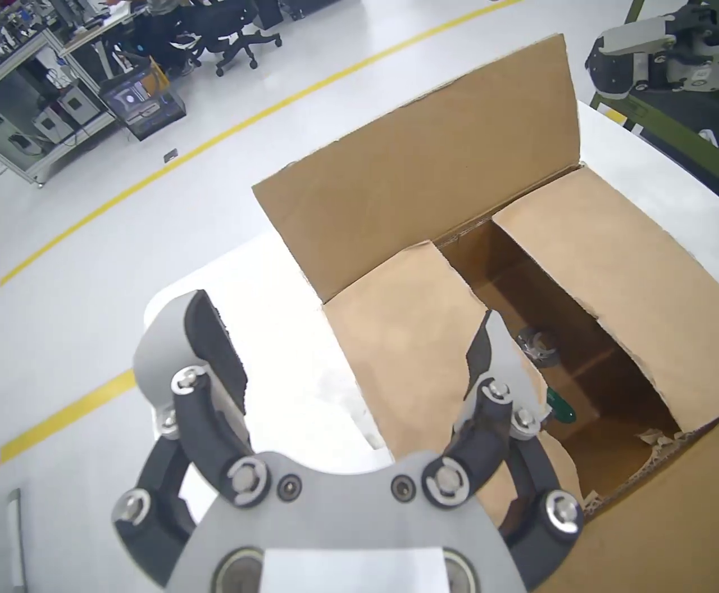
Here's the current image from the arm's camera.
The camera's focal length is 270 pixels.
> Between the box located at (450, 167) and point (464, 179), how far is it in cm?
2.0 cm
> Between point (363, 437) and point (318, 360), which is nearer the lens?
Point (363, 437)
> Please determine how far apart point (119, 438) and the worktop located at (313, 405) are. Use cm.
124.4 cm
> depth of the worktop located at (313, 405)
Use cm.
38.4 cm
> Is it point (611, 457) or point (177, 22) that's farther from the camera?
Point (177, 22)
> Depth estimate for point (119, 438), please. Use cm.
107.9 cm
